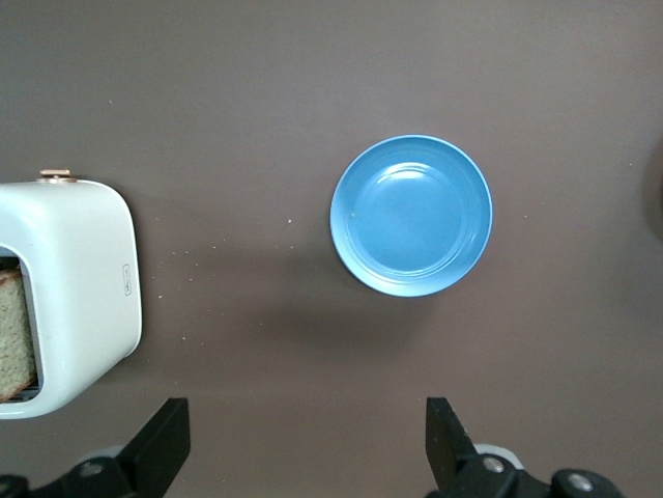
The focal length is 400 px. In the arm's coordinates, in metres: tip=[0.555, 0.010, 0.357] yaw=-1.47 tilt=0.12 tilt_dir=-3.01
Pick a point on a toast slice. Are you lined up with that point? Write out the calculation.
Toast slice: pixel (16, 333)
Going straight down, the gripper lands at: (325, 242)
Gap right in the image ≈ -0.277 m
Gap up in the image ≈ -0.043 m
Image right, in the arm's axes = (cos(yaw), sin(yaw)) = (cos(-1.47), sin(-1.47)) = (0.101, -0.995)
Image up, in the arm's axes = (-sin(yaw), cos(yaw)) = (0.995, 0.101)
Move = gap right × image right + gap up × image up = -0.277 × (0.101, -0.995) + (-0.043) × (0.995, 0.101) = (-0.071, 0.271) m
Target = tip + move = (0.555, 0.010) + (-0.071, 0.271) = (0.484, 0.281) m
Distance to move = √((-0.071)² + 0.271²) = 0.280 m
Lined up (within 0.02 m)? 0.280 ≥ 0.02, so no
